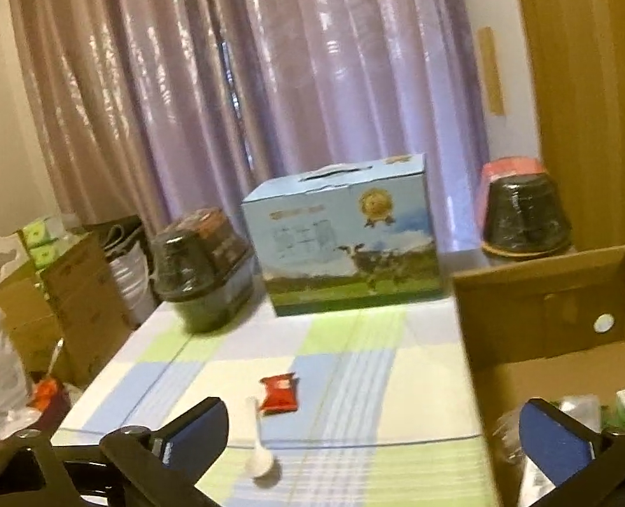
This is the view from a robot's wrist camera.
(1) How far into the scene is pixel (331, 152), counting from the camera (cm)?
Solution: About 167.2 centimeters from the camera.
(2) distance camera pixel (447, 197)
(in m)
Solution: Approximately 1.581 meters.
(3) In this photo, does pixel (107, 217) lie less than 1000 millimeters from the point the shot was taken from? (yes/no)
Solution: no
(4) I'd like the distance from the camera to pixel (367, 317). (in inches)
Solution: About 27.7 inches from the camera.
